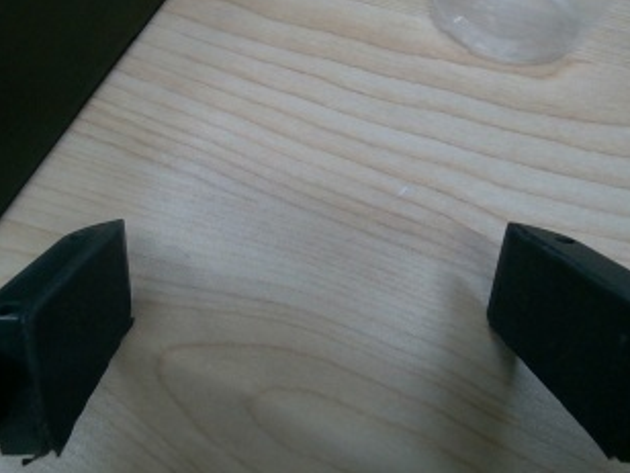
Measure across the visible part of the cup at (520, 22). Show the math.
True size ≈ 5.2 cm
Endpoints: (436, 22), (594, 22)
Size in pixels = 594 - 436 = 158 px
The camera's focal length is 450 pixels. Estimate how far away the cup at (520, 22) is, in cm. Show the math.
Depth = focal length * true size / size in pixels = 450 * 5.2 / 158 = 14.8 cm
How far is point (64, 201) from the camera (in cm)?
11.5
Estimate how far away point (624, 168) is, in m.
0.118
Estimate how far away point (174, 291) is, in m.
0.103
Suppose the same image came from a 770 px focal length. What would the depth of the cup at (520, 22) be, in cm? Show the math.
Depth = focal length * true size / size in pixels = 770 * 5.2 / 158 = 25.3 cm
